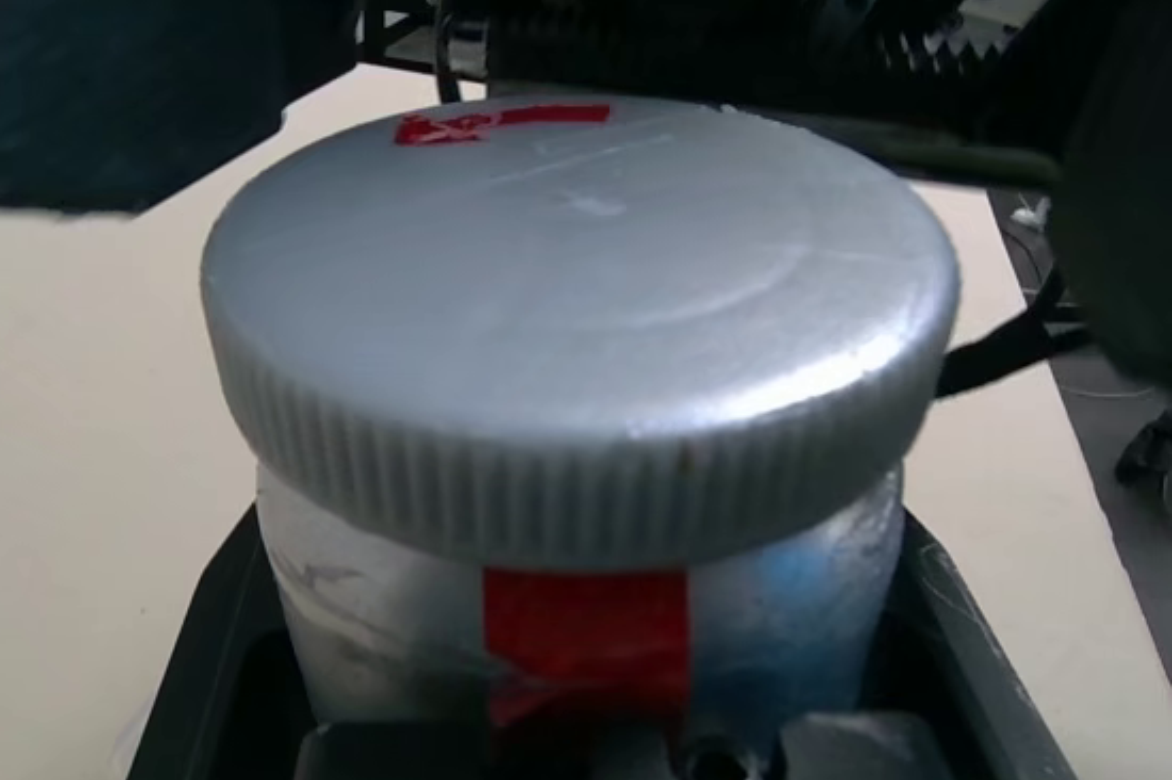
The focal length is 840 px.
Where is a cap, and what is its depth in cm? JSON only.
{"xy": [555, 333], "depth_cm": 6.1}
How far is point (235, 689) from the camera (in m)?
0.075
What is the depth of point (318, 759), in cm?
6.1
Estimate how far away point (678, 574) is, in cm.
6.3
